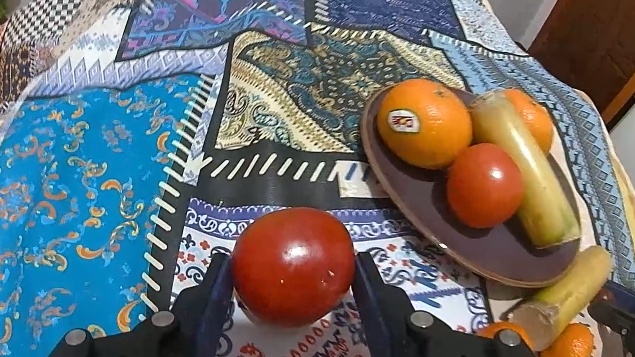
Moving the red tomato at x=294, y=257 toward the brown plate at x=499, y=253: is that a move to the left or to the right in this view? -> right
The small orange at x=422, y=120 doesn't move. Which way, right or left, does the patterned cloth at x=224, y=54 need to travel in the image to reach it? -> right
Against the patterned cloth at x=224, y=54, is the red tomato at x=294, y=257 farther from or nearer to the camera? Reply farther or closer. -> closer
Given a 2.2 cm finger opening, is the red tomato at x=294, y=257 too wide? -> Yes
